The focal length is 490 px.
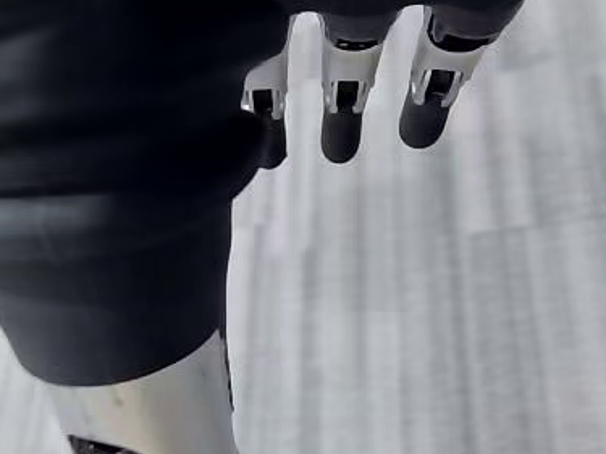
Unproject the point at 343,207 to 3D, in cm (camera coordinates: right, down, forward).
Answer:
(5.9, -2.8, 73.8)

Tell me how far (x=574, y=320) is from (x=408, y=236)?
0.21 metres

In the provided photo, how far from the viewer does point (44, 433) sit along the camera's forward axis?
828 mm

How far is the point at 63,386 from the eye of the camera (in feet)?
0.22

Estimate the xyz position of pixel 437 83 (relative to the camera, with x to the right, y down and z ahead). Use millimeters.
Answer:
(41, -44, 158)

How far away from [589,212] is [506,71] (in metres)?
0.23

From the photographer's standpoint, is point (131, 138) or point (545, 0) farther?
point (545, 0)

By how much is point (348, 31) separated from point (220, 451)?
4.46 inches

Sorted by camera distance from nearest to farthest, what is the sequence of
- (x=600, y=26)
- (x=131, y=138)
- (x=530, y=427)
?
(x=131, y=138) < (x=530, y=427) < (x=600, y=26)

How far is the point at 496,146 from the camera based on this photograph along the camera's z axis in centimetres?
66.6

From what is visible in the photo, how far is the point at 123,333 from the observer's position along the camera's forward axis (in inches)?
2.46

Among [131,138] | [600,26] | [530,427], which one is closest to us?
[131,138]

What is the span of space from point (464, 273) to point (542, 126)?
21.3cm

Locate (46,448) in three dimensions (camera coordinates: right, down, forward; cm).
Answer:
(-45.5, 39.2, 81.4)

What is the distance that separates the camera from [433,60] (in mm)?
148

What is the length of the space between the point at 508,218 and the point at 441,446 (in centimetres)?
28.2

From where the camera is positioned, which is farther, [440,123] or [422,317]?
[422,317]

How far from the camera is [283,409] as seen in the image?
2.135ft

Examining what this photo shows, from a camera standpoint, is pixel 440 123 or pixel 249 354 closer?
pixel 440 123

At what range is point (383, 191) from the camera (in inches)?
28.20

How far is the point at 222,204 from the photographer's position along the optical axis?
0.215 ft

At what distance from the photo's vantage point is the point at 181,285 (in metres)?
0.07
